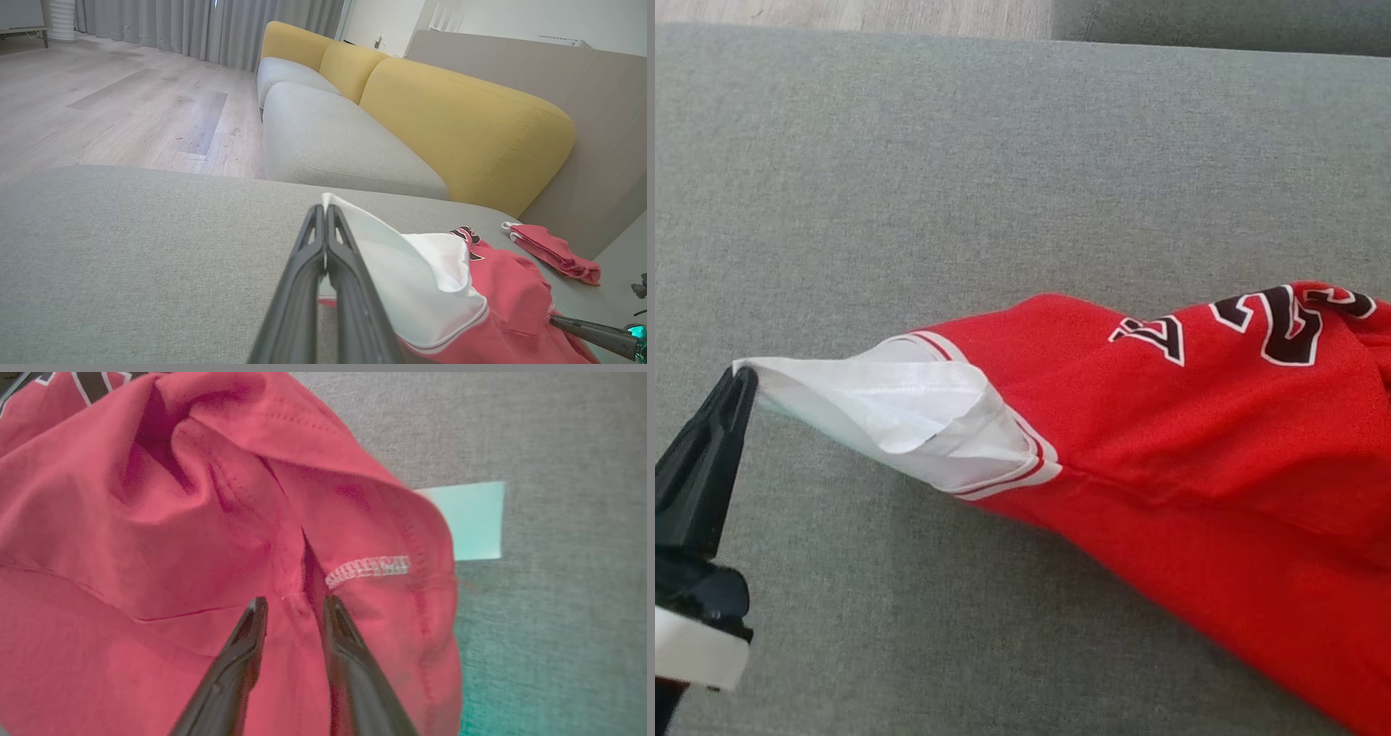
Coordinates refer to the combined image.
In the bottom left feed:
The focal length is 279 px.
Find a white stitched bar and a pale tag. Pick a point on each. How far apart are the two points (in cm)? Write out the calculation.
White stitched bar: pixel (366, 570), depth ≈ 10.2 cm
Pale tag: pixel (466, 521), depth ≈ 11.0 cm
Difference in the image plane ≈ 4.6 cm
Depth difference = 11.0 - 10.2 = 0.8 cm
Straight-line distance = √(difference in the image plane² + depth difference²) = √(4.6² + 0.8²) = 4.7 cm
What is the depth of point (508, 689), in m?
0.088
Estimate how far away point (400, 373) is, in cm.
15.6
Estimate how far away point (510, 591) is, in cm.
9.6
